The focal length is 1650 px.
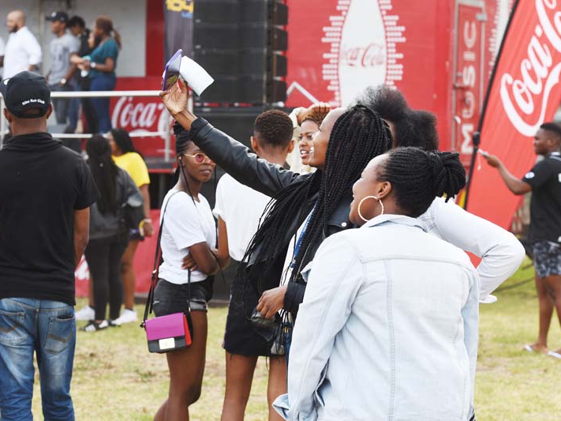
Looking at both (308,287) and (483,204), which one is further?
(483,204)

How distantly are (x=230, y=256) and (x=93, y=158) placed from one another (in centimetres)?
790

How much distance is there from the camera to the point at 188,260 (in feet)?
25.9

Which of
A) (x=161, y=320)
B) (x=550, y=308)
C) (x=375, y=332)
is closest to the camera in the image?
(x=375, y=332)

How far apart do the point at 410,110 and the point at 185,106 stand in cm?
112

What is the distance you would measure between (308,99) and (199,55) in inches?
135

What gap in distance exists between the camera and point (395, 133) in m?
6.35

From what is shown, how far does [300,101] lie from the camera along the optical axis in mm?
18301

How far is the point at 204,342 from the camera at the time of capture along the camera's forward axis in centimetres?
788

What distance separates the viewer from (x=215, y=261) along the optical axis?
7.98 meters

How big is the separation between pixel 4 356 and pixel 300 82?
454 inches

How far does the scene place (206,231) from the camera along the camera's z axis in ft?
26.5

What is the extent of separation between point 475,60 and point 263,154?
37.3 ft

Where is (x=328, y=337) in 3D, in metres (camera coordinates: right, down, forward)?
(0.13, 0.34, 4.41)

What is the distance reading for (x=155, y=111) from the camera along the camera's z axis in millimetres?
24284

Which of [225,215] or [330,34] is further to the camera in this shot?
[330,34]

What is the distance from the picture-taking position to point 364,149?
17.7 feet

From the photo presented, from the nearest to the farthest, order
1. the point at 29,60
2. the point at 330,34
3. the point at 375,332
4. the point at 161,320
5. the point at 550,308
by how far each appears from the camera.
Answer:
the point at 375,332 < the point at 161,320 < the point at 550,308 < the point at 330,34 < the point at 29,60

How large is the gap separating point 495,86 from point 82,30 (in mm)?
10504

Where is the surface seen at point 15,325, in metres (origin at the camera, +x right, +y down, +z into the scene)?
(-1.14, 0.49, 7.09)

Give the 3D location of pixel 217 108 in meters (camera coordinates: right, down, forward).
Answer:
(-0.57, -0.92, 14.91)

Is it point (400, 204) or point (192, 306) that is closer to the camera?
point (400, 204)

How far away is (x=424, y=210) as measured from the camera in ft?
15.5
